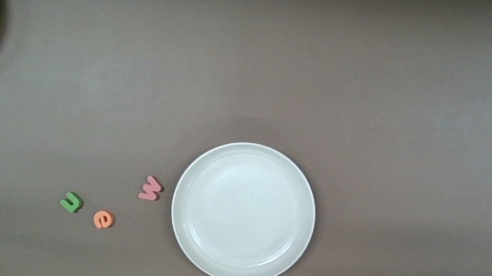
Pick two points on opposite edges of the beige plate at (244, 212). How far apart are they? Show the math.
True span ≈ 20.2 cm
Edge pixels: (171, 213), (315, 213)
Apparent span = 315 - 171 = 144 px
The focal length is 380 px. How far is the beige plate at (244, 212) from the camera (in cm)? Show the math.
Depth = focal length * true span / apparent span = 380 * 20.2 / 144 = 53.3 cm
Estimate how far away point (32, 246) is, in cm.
57.0
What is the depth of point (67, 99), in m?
0.541
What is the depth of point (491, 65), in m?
0.527
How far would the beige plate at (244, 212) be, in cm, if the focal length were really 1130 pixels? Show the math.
Depth = focal length * true span / apparent span = 1130 * 20.2 / 144 = 158.5 cm
